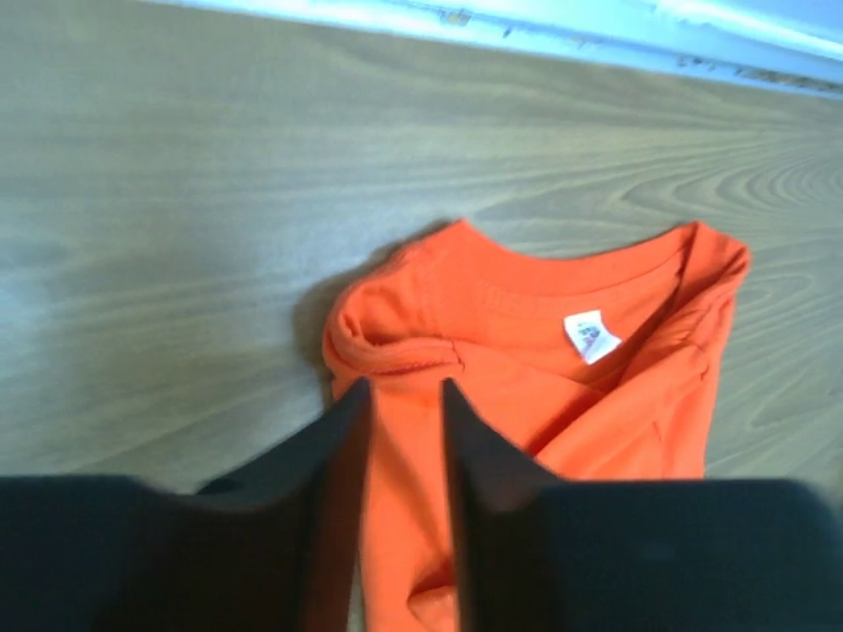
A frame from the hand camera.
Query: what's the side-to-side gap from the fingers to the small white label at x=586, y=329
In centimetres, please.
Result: Looks like 8.9 cm right.
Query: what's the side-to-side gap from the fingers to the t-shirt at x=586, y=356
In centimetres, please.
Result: Looks like 8.9 cm right.
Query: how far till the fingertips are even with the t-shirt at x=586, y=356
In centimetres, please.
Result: 7.1 cm forward.
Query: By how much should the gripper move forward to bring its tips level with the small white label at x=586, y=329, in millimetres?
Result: Close to 82 mm.
